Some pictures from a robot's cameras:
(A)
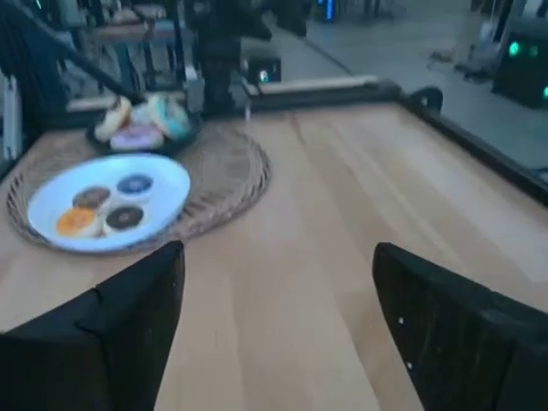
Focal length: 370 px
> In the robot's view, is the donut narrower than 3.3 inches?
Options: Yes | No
Yes
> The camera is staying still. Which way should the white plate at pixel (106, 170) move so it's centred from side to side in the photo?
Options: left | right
right
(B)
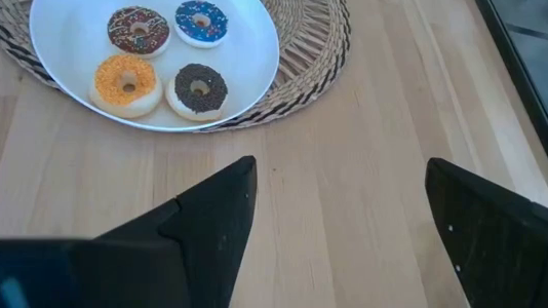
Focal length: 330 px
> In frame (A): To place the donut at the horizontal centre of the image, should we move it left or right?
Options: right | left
right
